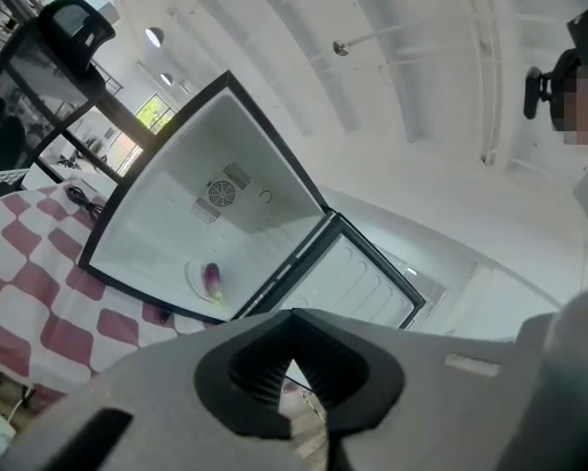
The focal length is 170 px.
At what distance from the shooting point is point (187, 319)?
379 millimetres

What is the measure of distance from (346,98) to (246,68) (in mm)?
2481

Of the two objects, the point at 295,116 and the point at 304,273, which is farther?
the point at 295,116

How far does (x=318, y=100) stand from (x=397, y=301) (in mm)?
4044

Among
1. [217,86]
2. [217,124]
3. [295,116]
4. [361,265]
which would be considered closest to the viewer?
[217,86]

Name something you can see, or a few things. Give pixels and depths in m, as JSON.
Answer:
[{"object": "eggplant", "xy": [213, 277], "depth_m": 0.507}]

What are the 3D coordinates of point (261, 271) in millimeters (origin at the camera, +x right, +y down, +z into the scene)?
(-92, 105, 479)

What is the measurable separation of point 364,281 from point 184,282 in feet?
1.662

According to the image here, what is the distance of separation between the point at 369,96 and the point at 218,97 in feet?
11.042

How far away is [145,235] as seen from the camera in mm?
415

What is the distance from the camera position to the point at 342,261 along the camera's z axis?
0.451m

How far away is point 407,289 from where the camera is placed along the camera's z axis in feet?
1.532

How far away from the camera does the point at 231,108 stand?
266 millimetres

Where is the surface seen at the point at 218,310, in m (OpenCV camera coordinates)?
(-0.215, 0.219, 0.449)

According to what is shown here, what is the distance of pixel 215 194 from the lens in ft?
1.613

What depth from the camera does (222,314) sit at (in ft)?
1.474

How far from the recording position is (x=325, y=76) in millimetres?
2480

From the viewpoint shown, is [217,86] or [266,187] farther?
[266,187]
